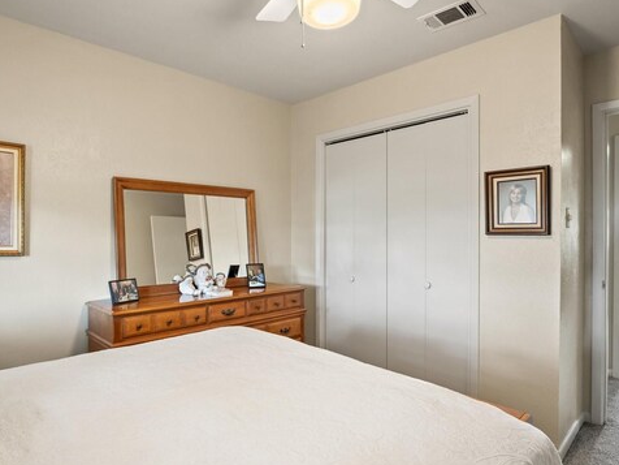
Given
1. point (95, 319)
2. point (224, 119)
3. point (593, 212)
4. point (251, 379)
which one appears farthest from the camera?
point (224, 119)

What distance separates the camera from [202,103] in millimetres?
3173

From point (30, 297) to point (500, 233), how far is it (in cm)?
295

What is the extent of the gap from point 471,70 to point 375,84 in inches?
30.9

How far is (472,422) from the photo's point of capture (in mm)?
1135

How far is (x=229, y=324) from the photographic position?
109 inches

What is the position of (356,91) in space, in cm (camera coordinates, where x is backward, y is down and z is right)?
(-337, -120, 40)

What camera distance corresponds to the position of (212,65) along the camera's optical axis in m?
2.94

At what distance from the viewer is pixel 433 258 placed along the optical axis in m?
2.87

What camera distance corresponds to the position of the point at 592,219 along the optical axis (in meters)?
2.83

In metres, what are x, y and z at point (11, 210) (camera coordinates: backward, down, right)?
(-2.17, -0.13, -1.75)

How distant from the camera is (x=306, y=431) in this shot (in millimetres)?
1057

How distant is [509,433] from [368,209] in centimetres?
231

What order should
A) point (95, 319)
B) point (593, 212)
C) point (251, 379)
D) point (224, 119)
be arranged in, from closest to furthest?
point (251, 379)
point (95, 319)
point (593, 212)
point (224, 119)

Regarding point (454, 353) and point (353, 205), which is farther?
point (353, 205)

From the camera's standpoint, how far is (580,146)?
108 inches

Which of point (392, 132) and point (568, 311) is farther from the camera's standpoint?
point (392, 132)

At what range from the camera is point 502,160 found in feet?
8.33

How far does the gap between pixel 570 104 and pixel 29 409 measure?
3129 millimetres

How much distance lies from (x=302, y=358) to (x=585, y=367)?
235 centimetres

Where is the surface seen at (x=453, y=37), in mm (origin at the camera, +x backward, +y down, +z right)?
(-2582, -1263, 925)

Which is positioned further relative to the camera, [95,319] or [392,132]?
[392,132]

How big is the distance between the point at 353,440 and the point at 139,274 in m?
2.17
